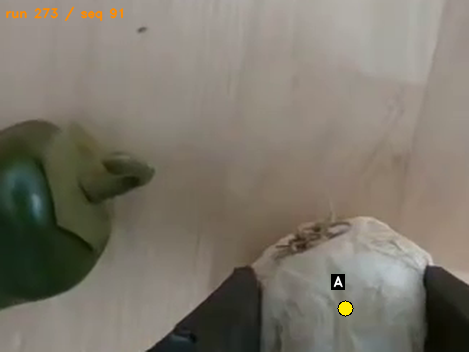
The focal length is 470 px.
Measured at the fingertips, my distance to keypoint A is 17 mm.
